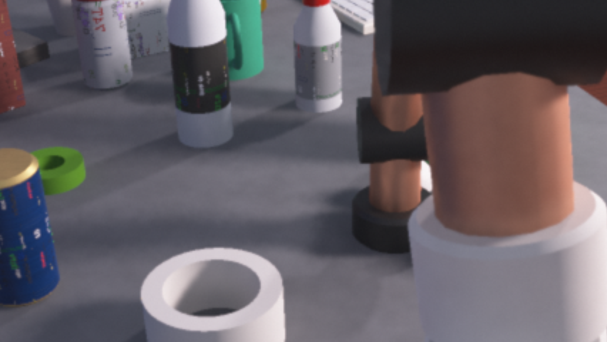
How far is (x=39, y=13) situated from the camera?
57.78 inches

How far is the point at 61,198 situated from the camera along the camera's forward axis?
982mm

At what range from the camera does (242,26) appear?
46.94 inches

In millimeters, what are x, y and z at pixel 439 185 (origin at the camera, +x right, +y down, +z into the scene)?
(43, 5, 324)

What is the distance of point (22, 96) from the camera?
117.4 centimetres

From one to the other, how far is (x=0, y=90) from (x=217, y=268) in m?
0.489

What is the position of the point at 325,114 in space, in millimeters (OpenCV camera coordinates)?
(24, -63, 1127)

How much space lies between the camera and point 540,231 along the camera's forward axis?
31.6cm

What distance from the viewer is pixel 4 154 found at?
805 millimetres

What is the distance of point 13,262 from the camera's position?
31.41 inches

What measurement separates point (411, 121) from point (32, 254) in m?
0.328

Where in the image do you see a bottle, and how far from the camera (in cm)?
[197, 44], 101.2 cm

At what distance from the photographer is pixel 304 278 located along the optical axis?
0.851 metres

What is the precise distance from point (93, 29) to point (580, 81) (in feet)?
3.055

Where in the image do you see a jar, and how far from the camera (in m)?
(101, 33), 1.168 m
